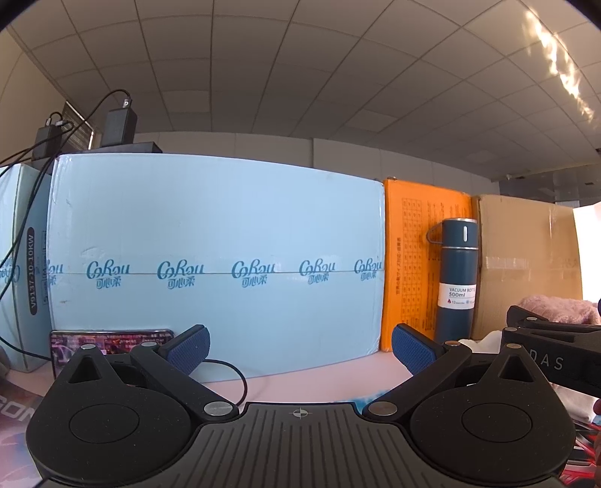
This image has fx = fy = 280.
**At what distance from the camera does the surface at <149, 192> appear?**
0.28 m

**Give me the range from the camera to the surface at <182, 113>.**
3.06 m

**Which is more close to camera, the surface at <514, 230> or the surface at <175, 118>?**
The surface at <514, 230>

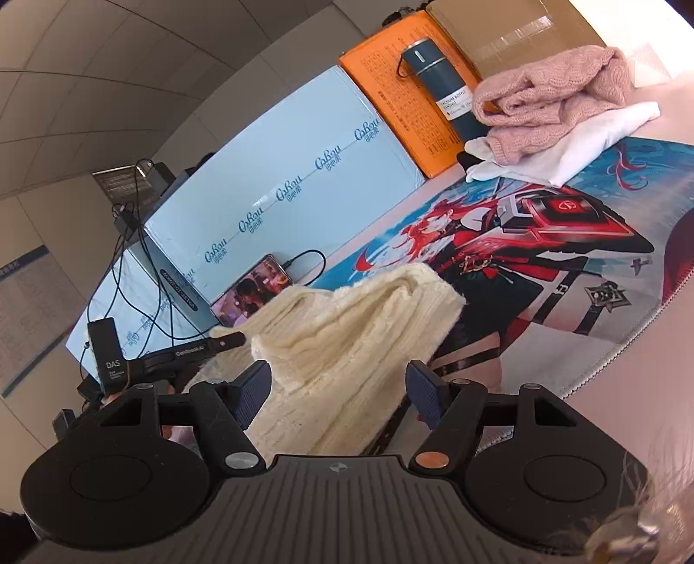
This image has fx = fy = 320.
**At what distance from the camera does the surface at <479, 413> appear?**
0.07 m

**Give me the range from the camera to the surface at <469, 62>.**
0.44 m

**Which is more close to camera, the surface at <201, 94> or the surface at <339, 195>?**
The surface at <339, 195>

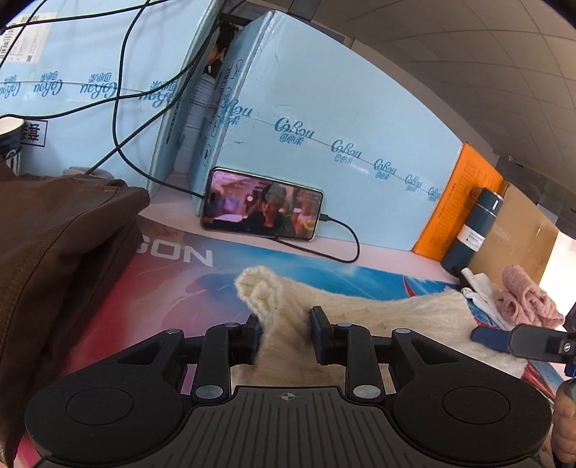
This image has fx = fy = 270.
**At what distance from the camera does the surface at <162, 83> appear?**
0.23 m

**Give me the range from the camera to the surface at <388, 458>.**
0.04 m

**Which is more close to camera, the surface at <259, 78> or the surface at <199, 75>?**
The surface at <259, 78>

